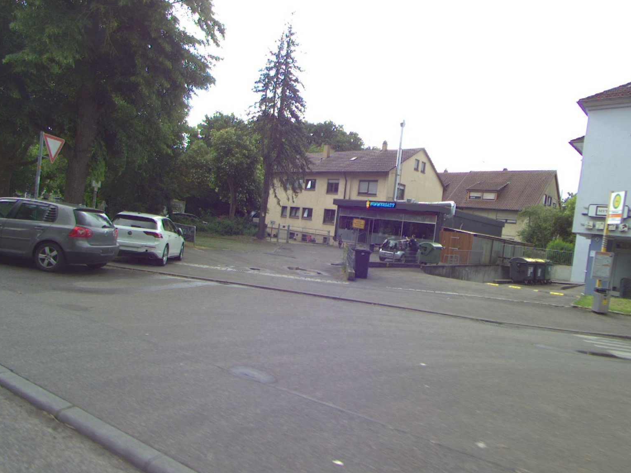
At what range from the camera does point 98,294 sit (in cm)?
751

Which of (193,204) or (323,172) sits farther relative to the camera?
(193,204)

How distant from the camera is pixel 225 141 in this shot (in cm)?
3198

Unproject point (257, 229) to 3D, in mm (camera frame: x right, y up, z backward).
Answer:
(-4363, 478, -31380)

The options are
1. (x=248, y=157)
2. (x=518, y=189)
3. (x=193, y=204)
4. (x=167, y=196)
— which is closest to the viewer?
(x=167, y=196)

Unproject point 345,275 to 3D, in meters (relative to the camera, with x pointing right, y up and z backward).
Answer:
(1.20, -1.47, -15.94)

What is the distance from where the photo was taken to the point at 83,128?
17237 mm

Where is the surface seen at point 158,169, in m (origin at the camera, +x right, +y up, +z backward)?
(-12.29, 5.09, -32.88)

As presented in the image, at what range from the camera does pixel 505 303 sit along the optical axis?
1223 cm

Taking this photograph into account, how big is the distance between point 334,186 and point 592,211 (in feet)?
76.6

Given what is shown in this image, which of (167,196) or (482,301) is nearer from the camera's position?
(482,301)

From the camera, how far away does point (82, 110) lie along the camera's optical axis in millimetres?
17175

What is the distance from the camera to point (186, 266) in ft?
44.1

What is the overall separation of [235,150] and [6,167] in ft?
52.6

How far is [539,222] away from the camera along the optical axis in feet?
139

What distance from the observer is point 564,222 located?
1638 inches

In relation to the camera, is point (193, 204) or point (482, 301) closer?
point (482, 301)

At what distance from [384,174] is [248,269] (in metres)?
22.1

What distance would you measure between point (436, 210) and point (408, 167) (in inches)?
315

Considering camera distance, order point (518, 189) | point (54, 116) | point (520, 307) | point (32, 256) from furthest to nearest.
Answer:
1. point (518, 189)
2. point (54, 116)
3. point (520, 307)
4. point (32, 256)

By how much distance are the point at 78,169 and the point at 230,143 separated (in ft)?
52.3

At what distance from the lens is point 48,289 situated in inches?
288

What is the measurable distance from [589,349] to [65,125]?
17964mm
